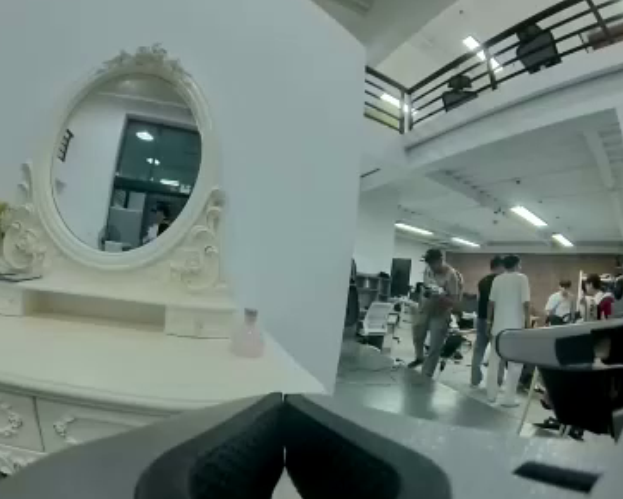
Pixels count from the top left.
Query: Say the depth of the small container located at (250, 334).
Result: approximately 21 in
Query: Report the depth value at the spot at (422, 98).
Result: approximately 134 in
